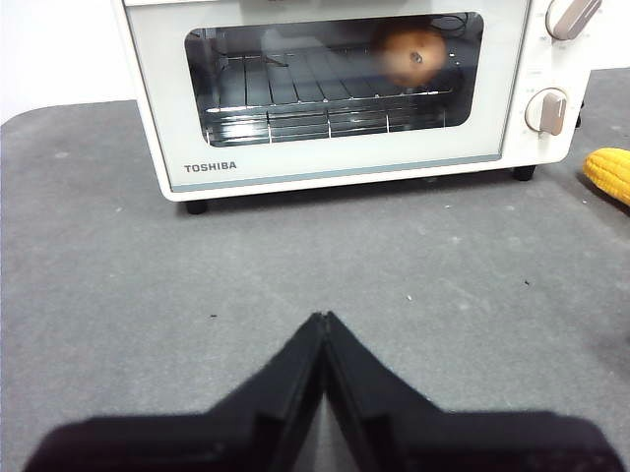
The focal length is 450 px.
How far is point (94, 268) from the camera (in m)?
0.343
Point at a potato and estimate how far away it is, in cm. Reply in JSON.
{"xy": [413, 56], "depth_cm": 34.6}
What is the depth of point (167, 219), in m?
0.399
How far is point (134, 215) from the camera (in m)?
0.407
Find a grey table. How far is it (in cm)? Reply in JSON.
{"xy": [148, 284], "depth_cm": 32.6}
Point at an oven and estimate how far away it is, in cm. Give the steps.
Position in the image: (334, 170)
Opposite edges: (139, 107), (581, 107)
Size in pixels = 581 - 139 = 442 px
True size ~ 35.7 cm
Depth = focal length * true size / size in pixels = 450 * 35.7 / 442 = 36.3 cm
